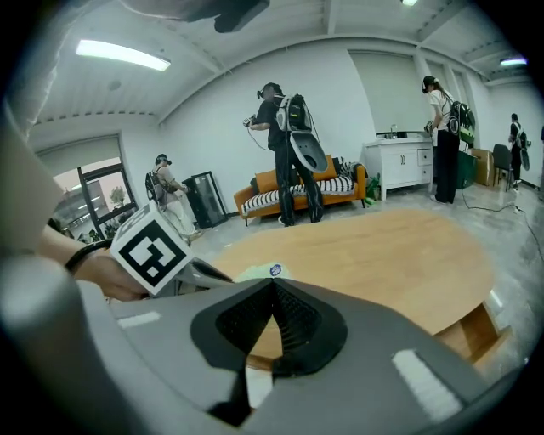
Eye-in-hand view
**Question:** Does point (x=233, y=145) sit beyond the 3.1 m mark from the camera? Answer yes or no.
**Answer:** no

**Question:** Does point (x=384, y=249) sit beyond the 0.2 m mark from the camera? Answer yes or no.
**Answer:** yes

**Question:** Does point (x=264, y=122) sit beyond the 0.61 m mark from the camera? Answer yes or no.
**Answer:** yes

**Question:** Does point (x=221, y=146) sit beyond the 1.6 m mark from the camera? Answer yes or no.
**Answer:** yes

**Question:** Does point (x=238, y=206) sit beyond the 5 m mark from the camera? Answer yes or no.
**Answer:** no

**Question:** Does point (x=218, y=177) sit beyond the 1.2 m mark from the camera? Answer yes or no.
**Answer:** yes

